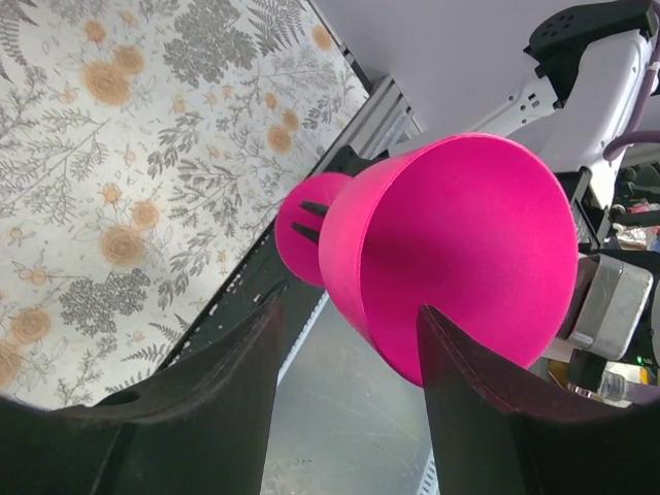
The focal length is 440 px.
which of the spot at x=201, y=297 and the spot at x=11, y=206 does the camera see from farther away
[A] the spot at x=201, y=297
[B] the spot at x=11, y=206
A
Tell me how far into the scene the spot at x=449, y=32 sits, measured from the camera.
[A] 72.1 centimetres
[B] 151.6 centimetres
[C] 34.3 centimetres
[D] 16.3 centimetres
A
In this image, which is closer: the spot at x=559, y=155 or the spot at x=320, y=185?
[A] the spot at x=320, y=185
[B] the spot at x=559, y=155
A
